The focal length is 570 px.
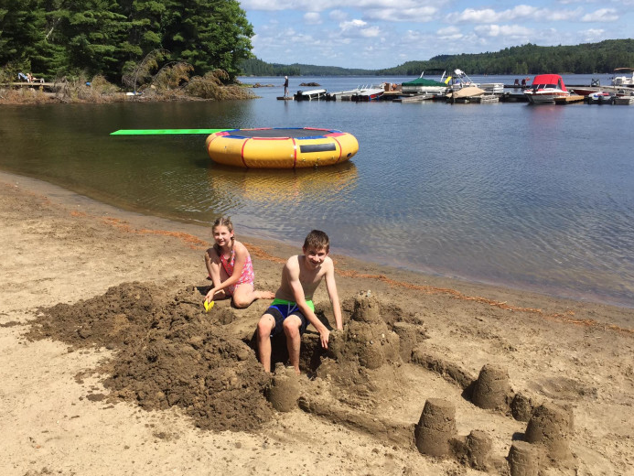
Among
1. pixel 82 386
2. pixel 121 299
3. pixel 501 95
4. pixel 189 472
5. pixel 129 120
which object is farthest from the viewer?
pixel 501 95

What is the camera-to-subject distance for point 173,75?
53.0 m

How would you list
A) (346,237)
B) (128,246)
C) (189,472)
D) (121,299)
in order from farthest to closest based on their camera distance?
(346,237) > (128,246) > (121,299) > (189,472)

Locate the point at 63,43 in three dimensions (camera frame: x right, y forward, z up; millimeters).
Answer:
(-22332, 49940, 17133)

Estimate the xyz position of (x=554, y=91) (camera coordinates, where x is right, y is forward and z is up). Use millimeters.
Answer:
(19634, 46546, 12121)

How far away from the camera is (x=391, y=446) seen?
3.82 metres

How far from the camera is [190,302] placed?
5.06 metres

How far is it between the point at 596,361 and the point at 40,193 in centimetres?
1214

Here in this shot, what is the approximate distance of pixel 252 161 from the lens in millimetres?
16714

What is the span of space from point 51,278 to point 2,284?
0.52 m

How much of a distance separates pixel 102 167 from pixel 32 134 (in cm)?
958

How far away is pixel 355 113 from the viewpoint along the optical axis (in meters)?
40.9

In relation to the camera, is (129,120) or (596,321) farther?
(129,120)

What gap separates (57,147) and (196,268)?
16085 mm

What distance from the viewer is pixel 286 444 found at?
3824 millimetres

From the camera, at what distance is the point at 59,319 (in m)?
5.53

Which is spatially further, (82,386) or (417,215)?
(417,215)

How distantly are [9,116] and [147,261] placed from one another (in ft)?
93.6

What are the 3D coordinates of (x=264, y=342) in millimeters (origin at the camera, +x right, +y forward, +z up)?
(-422, 4577, -848)

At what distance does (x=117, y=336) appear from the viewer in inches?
204

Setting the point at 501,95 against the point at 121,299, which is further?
the point at 501,95

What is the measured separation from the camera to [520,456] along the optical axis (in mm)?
3512

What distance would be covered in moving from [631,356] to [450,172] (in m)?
11.9
